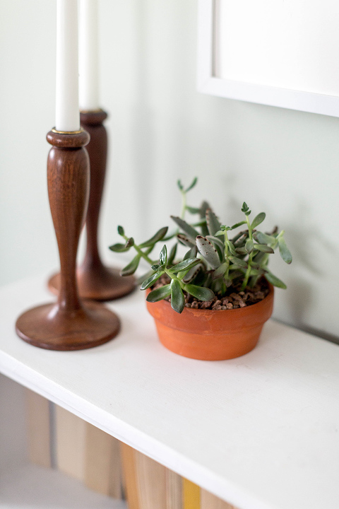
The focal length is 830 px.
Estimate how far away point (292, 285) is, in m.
0.950
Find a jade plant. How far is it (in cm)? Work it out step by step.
Pixel: (205, 256)
Opposite edges: (112, 250), (287, 249)
Apparent size = √((287 - 112)² + (250 - 249)²) = 175 px
Real size ≈ 18.4 cm
Distance = focal length · real size / apparent size = 830 · 18.4 / 175 = 87.3 cm
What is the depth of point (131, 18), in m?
0.987
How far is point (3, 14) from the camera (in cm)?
113.7
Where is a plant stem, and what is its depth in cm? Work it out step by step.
Pixel: (249, 257)
Opposite edges: (243, 290), (248, 216)
Apparent size = √((248 - 243)² + (290 - 216)²) = 74 px
Real size ≈ 7.8 cm
Distance = focal length · real size / apparent size = 830 · 7.8 / 74 = 87.5 cm
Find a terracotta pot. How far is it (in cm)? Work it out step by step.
Pixel: (211, 329)
Opposite edges: (157, 331), (262, 326)
Apparent size = √((262 - 157)² + (331 - 326)²) = 105 px
Real size ≈ 10.8 cm
Distance = focal length · real size / apparent size = 830 · 10.8 / 105 = 85.4 cm
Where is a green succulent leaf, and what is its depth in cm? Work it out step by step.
Pixel: (176, 296)
Opposite edges: (174, 279), (179, 312)
Apparent size = √((179 - 174)² + (312 - 279)²) = 33 px
Real size ≈ 3.3 cm
Distance = focal length · real size / apparent size = 830 · 3.3 / 33 = 83.0 cm
